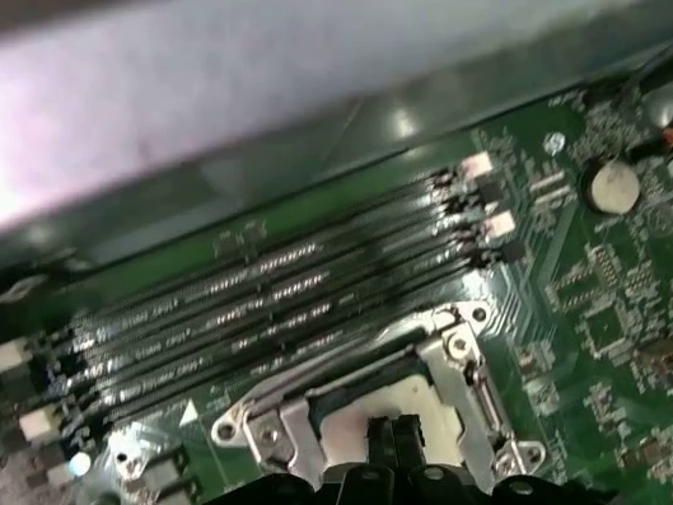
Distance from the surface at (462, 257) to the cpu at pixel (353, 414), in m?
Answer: 0.065 m or so.
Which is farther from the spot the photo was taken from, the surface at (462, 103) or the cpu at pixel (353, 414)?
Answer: The cpu at pixel (353, 414) is more distant.
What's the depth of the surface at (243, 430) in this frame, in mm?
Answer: It's roughly 165 mm from the lens.
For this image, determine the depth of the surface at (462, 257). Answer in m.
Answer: It's roughly 0.176 m from the lens.
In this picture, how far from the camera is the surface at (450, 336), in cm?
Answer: Somewhere near 17.2 cm.
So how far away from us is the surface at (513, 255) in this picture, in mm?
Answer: 163 mm, roughly.
